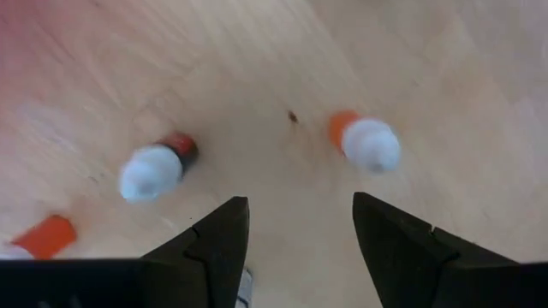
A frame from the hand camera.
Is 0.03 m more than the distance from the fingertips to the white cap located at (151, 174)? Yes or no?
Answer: no
